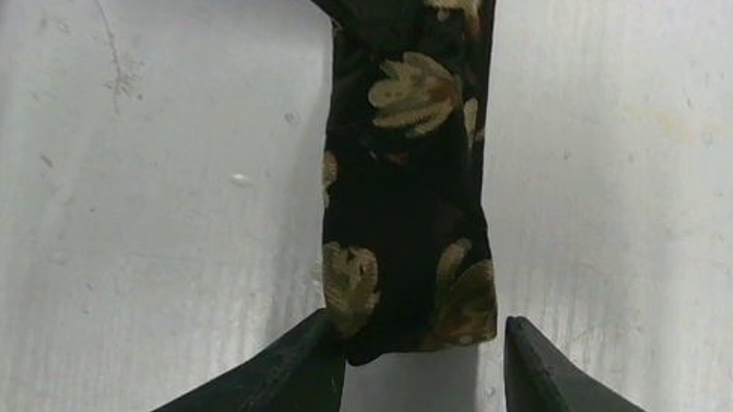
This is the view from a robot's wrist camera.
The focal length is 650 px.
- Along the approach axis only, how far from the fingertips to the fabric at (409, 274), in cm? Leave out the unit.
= 0.5
